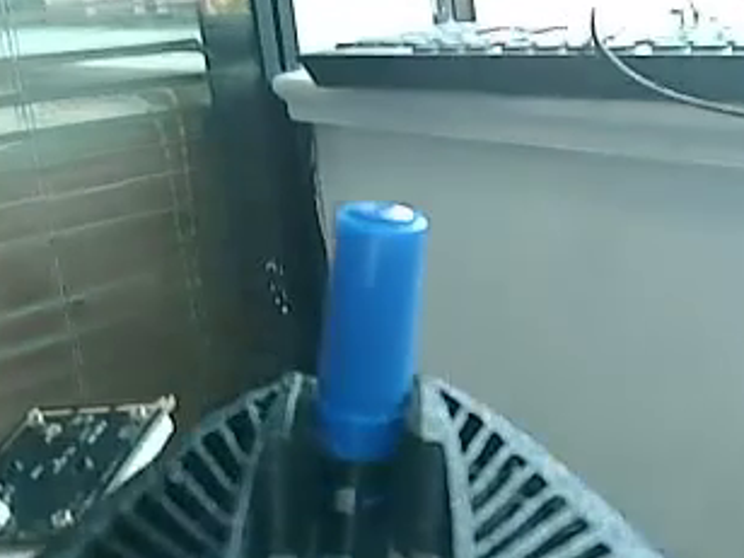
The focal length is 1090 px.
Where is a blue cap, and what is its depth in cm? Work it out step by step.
Position in the image: (380, 237)
Edges: (357, 459), (383, 204)
Apparent size = √((383 − 357)² + (459 − 204)²) = 256 px
Real size ≈ 3.0 cm
Depth = focal length × real size ÷ apparent size = 1090 × 3.0 ÷ 256 = 12.8 cm
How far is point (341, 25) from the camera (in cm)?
83.0
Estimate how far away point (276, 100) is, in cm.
80.4
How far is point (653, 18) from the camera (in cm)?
60.4
